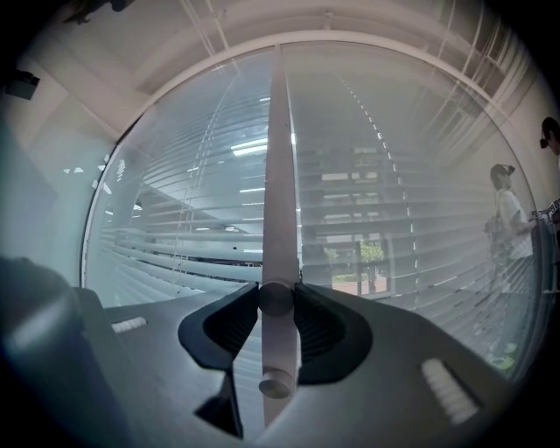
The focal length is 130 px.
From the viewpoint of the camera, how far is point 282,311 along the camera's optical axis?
9.5 centimetres

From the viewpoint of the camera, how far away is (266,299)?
3.82 inches

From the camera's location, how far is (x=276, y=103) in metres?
0.14

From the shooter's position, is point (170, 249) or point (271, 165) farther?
point (170, 249)

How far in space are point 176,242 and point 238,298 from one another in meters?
0.19

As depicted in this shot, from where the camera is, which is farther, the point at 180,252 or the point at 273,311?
the point at 180,252

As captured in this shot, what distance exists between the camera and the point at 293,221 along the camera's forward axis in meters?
0.11

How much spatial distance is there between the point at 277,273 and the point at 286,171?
94 mm

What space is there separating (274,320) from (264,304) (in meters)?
0.02

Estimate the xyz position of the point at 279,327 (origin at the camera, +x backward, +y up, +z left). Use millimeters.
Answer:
(-93, -93, -3)

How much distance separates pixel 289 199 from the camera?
0.12 meters

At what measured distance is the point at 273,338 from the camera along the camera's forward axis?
0.09m

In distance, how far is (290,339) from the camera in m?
0.09

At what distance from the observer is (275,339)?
90 millimetres

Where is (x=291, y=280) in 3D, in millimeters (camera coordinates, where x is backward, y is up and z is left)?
(-103, -52, -13)

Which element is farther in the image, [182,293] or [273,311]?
[182,293]

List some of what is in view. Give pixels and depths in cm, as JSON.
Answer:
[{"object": "small round knob", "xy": [276, 297], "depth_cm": 9.7}, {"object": "frame post", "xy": [280, 175], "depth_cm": 12.3}]

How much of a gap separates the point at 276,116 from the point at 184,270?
250 millimetres
